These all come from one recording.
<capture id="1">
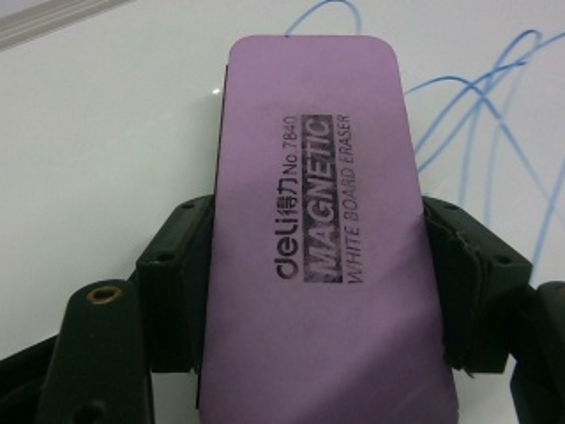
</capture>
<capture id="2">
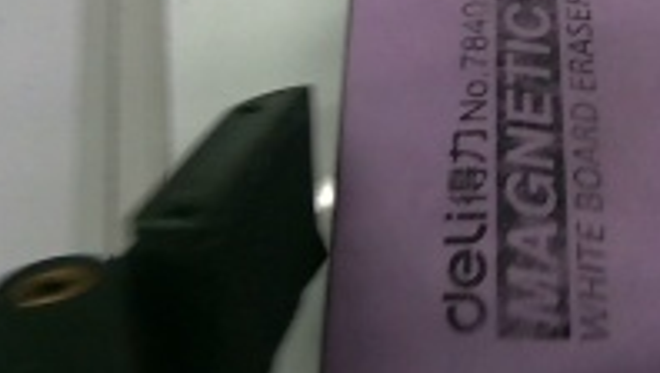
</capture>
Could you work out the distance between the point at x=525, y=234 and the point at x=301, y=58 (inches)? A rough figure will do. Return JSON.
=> {"value_in": 3}
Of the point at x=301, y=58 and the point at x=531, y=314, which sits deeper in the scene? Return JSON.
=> {"value": "point at x=301, y=58"}
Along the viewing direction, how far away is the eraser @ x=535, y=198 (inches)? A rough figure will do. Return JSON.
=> {"value_in": 3}
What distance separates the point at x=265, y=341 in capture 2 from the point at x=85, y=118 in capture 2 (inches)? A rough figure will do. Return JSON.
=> {"value_in": 4}
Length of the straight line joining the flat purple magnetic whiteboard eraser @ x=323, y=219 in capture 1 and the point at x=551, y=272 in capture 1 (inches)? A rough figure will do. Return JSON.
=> {"value_in": 3}
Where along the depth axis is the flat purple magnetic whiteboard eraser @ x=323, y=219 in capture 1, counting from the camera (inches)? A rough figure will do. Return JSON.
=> {"value_in": 3}
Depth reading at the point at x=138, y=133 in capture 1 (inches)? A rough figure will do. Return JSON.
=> {"value_in": 5}
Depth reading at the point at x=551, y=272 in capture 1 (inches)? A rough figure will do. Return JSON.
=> {"value_in": 5}
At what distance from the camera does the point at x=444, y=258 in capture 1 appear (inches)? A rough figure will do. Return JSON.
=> {"value_in": 3}
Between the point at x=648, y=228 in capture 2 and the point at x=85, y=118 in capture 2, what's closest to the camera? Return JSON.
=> {"value": "point at x=648, y=228 in capture 2"}
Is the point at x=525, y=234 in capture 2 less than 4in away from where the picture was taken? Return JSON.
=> {"value": true}
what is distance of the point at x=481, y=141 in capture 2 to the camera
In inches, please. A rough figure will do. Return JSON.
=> {"value_in": 3}
